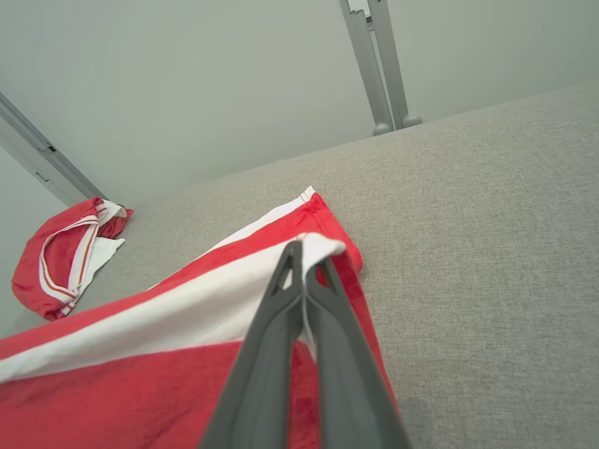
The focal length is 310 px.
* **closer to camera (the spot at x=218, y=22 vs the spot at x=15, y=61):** the spot at x=218, y=22
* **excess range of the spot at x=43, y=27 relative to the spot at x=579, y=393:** 530mm
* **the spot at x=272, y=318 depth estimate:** 74mm
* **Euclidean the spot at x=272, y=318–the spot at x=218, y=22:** 706mm
